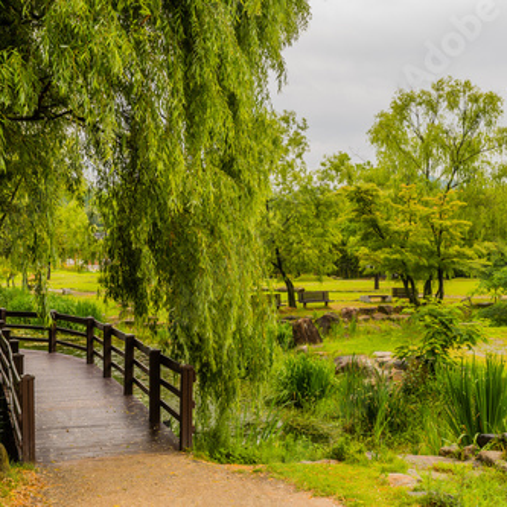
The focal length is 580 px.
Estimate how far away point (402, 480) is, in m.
6.074
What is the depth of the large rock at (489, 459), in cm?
669.5
